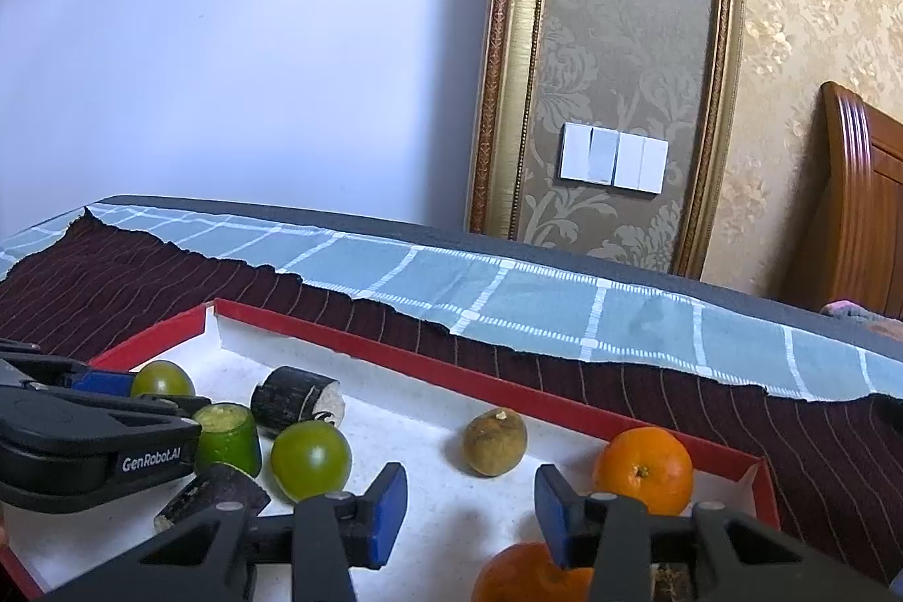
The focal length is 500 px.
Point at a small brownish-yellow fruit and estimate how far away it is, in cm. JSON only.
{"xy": [496, 440], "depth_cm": 20.8}
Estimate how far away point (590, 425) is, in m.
0.22
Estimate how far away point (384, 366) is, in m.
0.25
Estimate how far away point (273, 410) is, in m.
0.21
